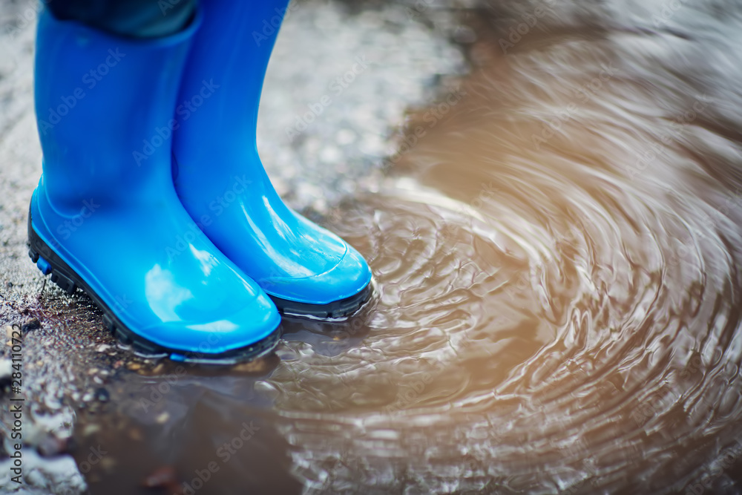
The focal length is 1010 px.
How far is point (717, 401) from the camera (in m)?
0.637
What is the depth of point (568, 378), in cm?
64.7
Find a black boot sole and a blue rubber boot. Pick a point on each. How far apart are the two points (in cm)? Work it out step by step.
Black boot sole: pixel (125, 332), depth ~ 64.5 cm
Blue rubber boot: pixel (132, 199), depth ~ 63.8 cm
Difference in the image plane ~ 8.5 cm
Depth difference = 64.5 - 63.8 = 0.7 cm
Straight-line distance = sqrt(difference in the image plane**2 + depth difference**2) = sqrt(8.5**2 + 0.7**2) = 8.5 cm
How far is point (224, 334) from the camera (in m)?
0.639
